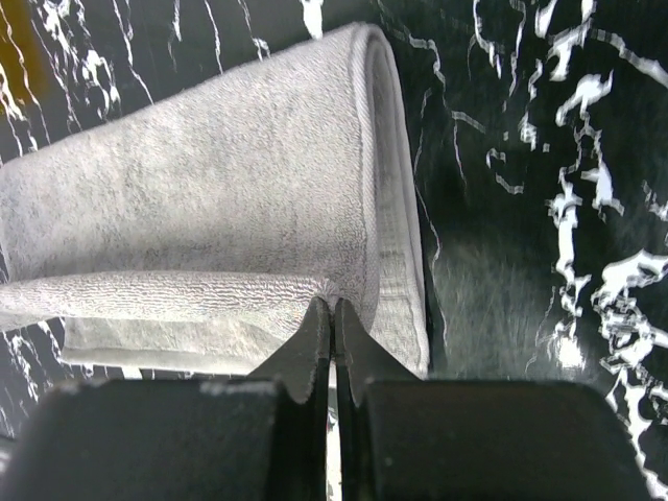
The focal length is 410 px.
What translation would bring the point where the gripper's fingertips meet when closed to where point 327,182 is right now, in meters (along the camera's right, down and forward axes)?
(-0.003, -0.053, 0.041)

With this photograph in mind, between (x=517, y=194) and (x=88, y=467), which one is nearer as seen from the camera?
(x=88, y=467)

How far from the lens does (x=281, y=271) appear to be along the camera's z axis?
0.21 m

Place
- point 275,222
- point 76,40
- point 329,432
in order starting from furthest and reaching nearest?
point 76,40 > point 275,222 > point 329,432

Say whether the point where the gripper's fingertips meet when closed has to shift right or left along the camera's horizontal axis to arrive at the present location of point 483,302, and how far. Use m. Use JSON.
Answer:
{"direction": "right", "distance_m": 0.076}

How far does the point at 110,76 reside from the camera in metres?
0.29

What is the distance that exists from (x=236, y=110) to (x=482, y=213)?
0.455 feet

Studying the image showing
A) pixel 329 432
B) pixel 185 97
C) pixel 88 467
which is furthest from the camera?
pixel 185 97

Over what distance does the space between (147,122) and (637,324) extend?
28.5 centimetres

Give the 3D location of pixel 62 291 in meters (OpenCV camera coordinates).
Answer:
(-0.153, 0.020, 0.225)

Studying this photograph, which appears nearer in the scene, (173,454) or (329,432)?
(173,454)

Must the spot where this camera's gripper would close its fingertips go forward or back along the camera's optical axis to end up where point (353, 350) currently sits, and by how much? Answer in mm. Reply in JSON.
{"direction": "back", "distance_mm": 54}

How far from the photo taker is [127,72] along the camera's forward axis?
0.28 m

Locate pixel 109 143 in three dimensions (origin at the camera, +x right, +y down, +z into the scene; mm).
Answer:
(-154, -75, 272)

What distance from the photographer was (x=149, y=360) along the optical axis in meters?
0.30

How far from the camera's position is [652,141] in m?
0.16

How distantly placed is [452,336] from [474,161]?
93mm

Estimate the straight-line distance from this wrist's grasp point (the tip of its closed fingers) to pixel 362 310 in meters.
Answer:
0.03

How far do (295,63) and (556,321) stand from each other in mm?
176

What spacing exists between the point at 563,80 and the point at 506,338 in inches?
4.79

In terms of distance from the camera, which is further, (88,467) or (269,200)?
(269,200)

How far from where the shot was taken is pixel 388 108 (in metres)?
0.19

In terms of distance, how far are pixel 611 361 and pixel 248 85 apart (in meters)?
0.22

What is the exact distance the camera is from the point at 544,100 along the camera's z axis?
0.17m

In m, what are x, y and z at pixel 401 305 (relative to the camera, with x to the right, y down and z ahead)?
(0.034, 0.027, 0.221)

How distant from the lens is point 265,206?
0.21 meters

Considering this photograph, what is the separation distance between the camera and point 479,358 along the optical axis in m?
0.22
